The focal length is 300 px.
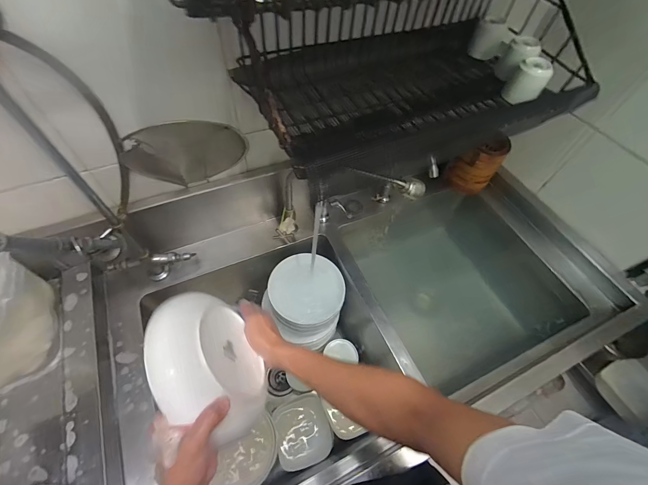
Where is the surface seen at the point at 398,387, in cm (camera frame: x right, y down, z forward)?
(9.4, 18.3, 37.8)

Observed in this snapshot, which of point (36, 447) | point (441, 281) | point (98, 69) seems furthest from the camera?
point (441, 281)

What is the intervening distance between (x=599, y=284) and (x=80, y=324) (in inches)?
47.63

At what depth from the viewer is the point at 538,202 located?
0.864 metres

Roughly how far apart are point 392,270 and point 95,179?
76.4 centimetres

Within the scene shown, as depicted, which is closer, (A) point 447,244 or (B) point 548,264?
(B) point 548,264

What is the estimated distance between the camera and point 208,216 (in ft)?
2.614

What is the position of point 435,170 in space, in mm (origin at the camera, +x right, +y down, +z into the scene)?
(256, -165, 686)

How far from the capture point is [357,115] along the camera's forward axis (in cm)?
54.2

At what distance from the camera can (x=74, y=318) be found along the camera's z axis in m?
0.624

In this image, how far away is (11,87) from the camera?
428 millimetres

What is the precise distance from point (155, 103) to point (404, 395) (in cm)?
60.8

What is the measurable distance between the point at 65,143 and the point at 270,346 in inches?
19.59

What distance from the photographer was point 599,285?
0.757 metres

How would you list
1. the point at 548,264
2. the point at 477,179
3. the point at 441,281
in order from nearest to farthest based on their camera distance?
1. the point at 548,264
2. the point at 477,179
3. the point at 441,281

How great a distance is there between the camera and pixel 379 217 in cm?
86.1

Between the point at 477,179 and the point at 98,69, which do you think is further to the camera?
the point at 477,179

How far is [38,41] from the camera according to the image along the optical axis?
1.284 feet

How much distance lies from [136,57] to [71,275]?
0.515m

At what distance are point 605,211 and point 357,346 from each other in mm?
709

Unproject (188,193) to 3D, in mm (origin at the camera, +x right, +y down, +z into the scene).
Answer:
(-317, -115, 697)

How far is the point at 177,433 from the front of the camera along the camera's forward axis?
1.118 ft

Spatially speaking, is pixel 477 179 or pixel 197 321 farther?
pixel 477 179
